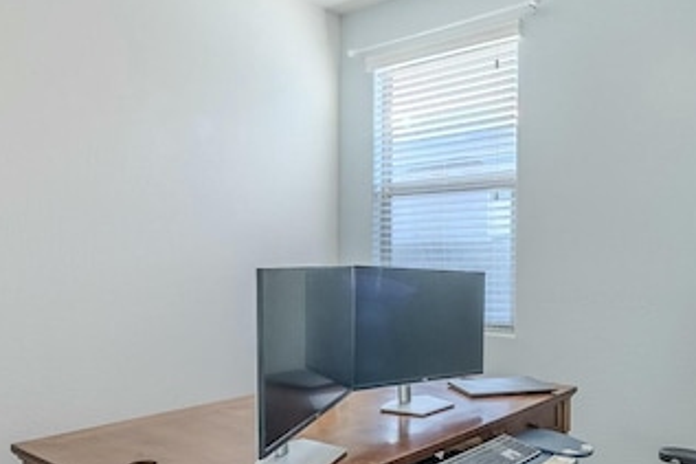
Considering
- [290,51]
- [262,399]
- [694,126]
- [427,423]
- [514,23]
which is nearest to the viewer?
[262,399]

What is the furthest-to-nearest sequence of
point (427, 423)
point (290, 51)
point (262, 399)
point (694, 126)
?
point (290, 51) > point (694, 126) > point (427, 423) > point (262, 399)

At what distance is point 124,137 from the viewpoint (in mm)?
2634

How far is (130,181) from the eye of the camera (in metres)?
2.65

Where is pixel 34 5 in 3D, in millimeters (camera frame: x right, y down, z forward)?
(-1145, -828, 2399)

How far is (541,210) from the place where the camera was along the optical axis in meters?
2.75

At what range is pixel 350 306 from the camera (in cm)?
177

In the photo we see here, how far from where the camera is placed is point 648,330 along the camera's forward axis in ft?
7.99

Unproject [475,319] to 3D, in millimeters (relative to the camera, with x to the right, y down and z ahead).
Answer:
(466, 319, 2267)

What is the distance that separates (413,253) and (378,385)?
1407 millimetres

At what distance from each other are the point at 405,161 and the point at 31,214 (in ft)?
5.84

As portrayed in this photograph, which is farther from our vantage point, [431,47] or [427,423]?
[431,47]

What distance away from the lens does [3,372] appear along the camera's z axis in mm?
2276

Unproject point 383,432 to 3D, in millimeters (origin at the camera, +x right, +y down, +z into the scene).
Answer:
(103, 563, 1769)

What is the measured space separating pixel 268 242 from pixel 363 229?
1.87ft

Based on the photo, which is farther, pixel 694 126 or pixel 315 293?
pixel 694 126

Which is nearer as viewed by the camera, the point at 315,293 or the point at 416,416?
the point at 315,293

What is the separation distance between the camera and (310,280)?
1.51 meters

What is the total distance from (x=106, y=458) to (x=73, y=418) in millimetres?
1028

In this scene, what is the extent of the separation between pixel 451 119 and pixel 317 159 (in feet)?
2.56

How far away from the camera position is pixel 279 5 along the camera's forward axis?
130 inches

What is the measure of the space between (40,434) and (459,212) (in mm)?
2020

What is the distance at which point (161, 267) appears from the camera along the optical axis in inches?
108
